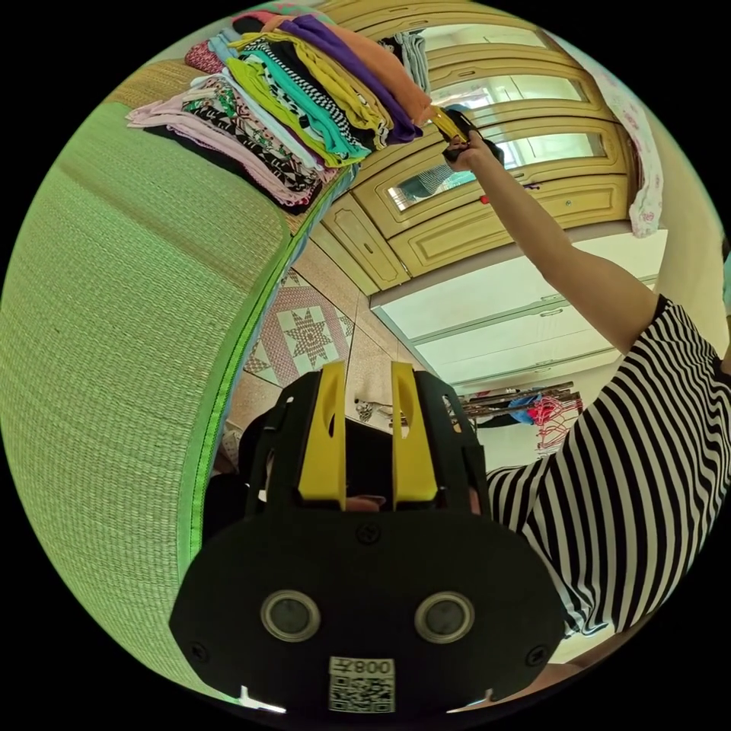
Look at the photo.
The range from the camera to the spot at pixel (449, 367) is 8.0 feet.
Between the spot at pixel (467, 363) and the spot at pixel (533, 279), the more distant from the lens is the spot at pixel (467, 363).
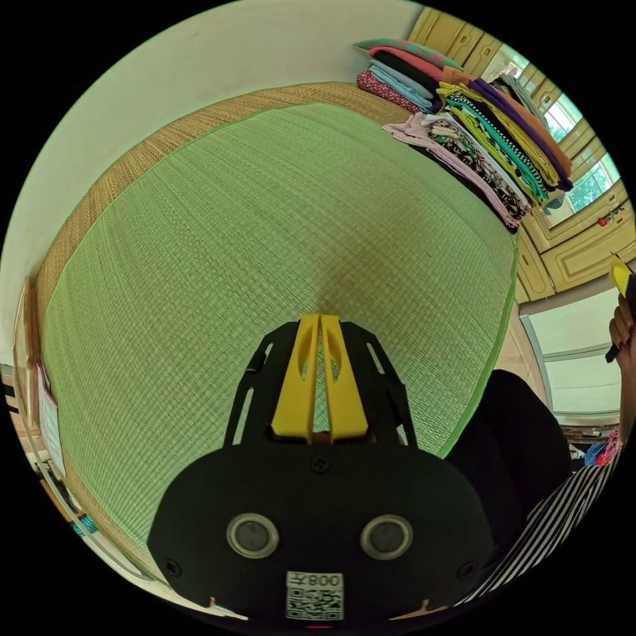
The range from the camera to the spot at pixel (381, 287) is 0.8 feet.
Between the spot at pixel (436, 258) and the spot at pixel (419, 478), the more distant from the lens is the spot at pixel (436, 258).
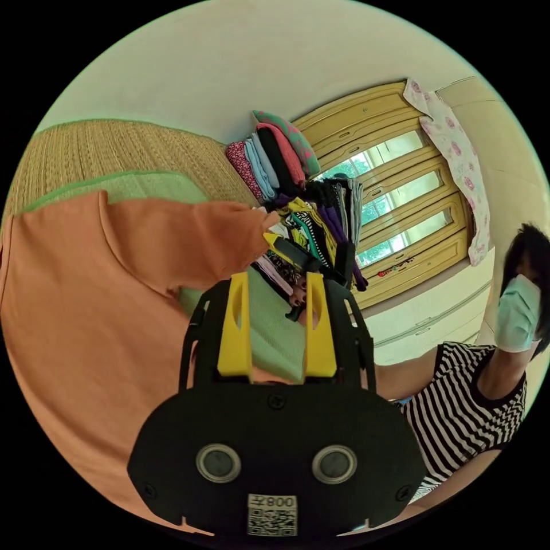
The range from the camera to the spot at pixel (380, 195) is 3.5 feet.
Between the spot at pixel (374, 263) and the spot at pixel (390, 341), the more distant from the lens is the spot at pixel (390, 341).
